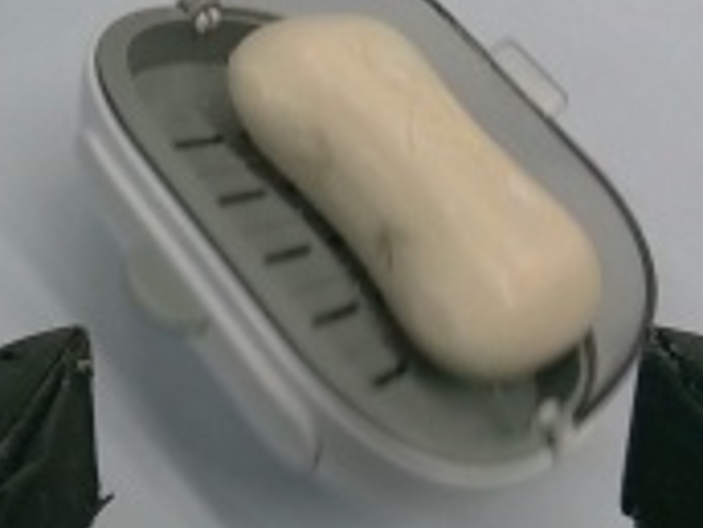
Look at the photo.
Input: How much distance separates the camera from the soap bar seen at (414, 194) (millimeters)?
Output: 163 mm
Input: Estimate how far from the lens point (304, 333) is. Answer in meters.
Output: 0.157 m
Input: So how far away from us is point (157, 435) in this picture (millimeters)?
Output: 203 mm
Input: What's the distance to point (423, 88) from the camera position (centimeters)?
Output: 17.5 cm
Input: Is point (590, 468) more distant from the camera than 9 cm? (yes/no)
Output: Yes
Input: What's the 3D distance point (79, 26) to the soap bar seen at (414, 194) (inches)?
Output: 5.4 in
